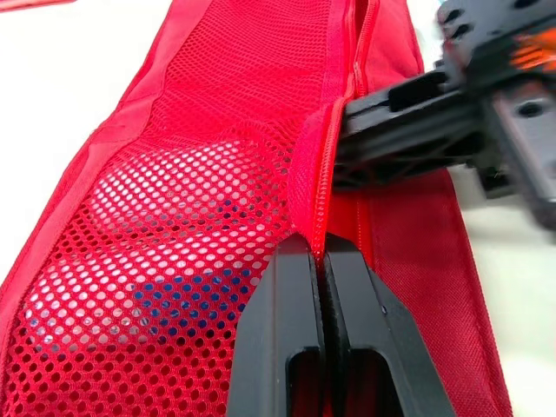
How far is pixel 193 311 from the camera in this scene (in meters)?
0.10

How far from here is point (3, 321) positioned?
11.7cm

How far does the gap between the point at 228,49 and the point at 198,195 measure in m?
0.12

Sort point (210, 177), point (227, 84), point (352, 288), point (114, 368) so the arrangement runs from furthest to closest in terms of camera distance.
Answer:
point (227, 84) → point (210, 177) → point (114, 368) → point (352, 288)

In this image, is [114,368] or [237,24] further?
[237,24]

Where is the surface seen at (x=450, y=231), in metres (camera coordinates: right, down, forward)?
(0.069, 0.009, 0.137)

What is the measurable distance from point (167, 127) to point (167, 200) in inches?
2.44

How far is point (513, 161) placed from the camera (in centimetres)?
8.8

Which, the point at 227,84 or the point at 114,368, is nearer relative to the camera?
the point at 114,368

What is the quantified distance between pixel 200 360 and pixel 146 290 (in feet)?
0.09

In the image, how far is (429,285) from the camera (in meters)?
0.12

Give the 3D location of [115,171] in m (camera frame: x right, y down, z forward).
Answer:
(-0.075, -0.017, 0.156)

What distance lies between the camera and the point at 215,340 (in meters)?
0.10

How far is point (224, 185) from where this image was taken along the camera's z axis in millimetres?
132

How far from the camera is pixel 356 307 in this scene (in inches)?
2.49

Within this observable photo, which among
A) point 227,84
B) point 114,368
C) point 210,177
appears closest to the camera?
point 114,368

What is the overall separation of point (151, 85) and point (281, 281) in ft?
0.62

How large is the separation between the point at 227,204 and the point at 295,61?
0.11 m

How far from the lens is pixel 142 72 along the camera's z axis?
235 mm

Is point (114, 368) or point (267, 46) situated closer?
point (114, 368)

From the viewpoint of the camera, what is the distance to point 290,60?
0.19 m

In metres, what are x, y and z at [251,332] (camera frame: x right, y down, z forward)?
(-0.005, 0.022, 0.061)

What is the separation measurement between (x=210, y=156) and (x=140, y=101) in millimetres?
94
